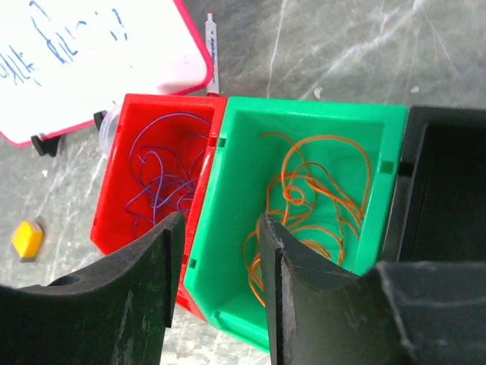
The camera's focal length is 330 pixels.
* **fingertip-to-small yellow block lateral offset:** 29.5 cm left
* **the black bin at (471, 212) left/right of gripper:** right
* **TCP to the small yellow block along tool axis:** 16.4 cm
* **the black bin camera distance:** 21.6 cm
